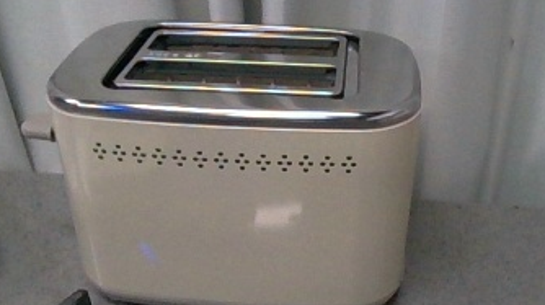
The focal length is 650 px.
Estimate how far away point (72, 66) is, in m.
0.450
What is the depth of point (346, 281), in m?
0.458
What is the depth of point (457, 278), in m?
0.533
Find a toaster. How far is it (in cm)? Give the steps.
Pixel: (240, 155)
Endpoints: (63, 163), (413, 177)
Size in pixels = sqrt((413 - 63)**2 + (177 - 163)**2) = 350 px
Physical size ~ 23.6 cm
Depth = focal length * physical size / size in pixels = 650 * 23.6 / 350 = 43.8 cm
